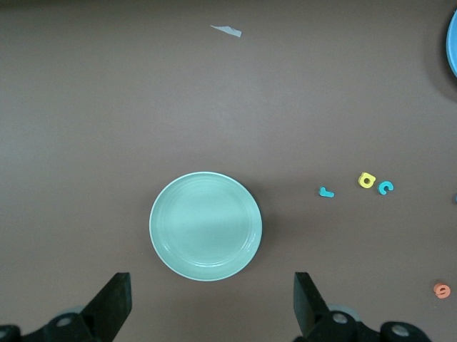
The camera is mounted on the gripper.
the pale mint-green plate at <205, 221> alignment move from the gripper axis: 3.6 centimetres left, 5.3 centimetres down.
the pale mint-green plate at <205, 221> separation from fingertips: 34.0 centimetres.
